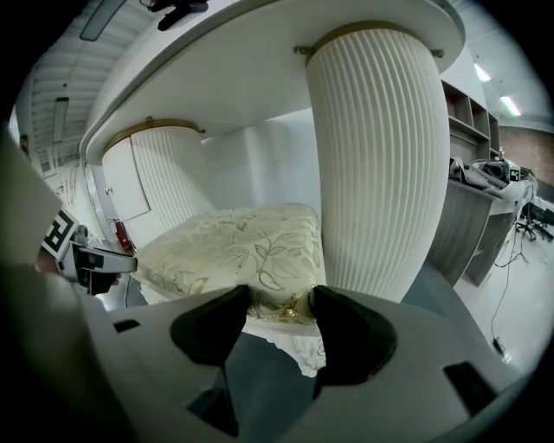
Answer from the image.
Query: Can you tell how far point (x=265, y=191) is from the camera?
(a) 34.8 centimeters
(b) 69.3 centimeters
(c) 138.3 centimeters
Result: b
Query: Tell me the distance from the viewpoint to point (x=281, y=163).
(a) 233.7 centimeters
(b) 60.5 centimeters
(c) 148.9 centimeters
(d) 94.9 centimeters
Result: b
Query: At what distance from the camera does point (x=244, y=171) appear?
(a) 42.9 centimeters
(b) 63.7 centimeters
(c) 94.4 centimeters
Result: b
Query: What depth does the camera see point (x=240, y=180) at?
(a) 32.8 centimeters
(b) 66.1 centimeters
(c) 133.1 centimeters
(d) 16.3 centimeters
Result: b
